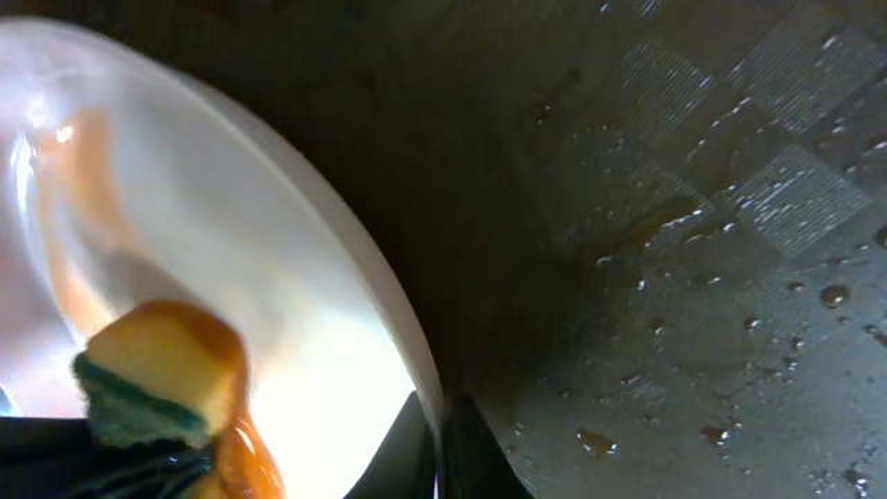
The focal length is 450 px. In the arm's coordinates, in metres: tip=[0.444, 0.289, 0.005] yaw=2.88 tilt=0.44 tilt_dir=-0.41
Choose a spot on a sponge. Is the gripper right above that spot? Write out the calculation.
Sponge: at (160, 368)
Spot straight below the gripper: (458, 384)
Gap right in the picture: about -0.079 m
Gap up in the picture: about -0.008 m, after correcting for the viewing angle (in raw pixels, the point is above the landing spot)
Picture right, in the arm's axes = (cos(yaw), sin(yaw)) = (cos(2.88), sin(2.88)) = (-0.966, 0.259)
Picture up, in the arm's axes = (-sin(yaw), cos(yaw)) = (-0.259, -0.966)
Move = gap right * picture right + gap up * picture up = -0.079 * (-0.966, 0.259) + (-0.008) * (-0.259, -0.966) = (0.078, -0.013) m
Goal = tip + move = (0.444, 0.289) + (0.078, -0.013) = (0.522, 0.276) m
Distance to move = sqrt(0.078^2 + (-0.013)^2) = 0.079 m
Lined up (within 0.02 m)? 0.079 >= 0.02, so no
